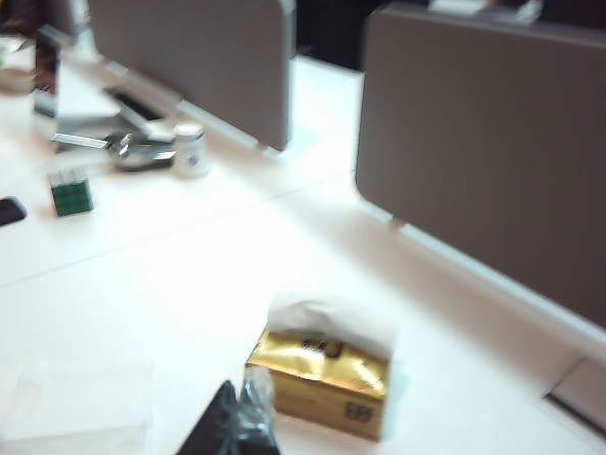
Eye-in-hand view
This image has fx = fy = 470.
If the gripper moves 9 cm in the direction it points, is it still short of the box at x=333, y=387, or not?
yes
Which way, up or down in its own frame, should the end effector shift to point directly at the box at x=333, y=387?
down
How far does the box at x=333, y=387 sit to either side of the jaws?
right 5.0 cm
